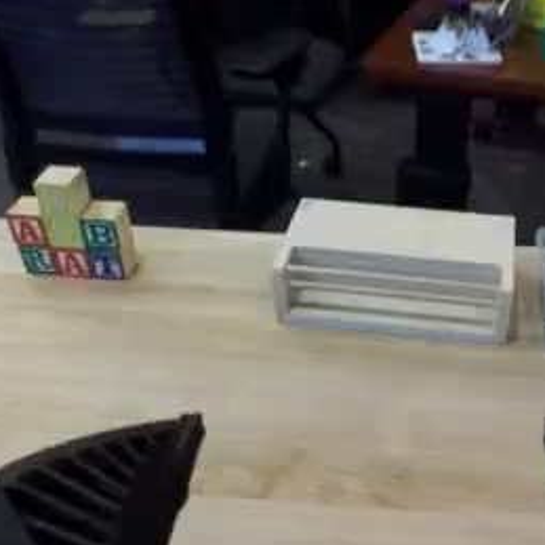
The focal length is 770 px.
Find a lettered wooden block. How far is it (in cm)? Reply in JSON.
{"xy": [59, 184], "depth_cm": 60.4}
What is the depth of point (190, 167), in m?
1.565
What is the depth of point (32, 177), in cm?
163.3
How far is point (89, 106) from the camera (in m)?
1.504
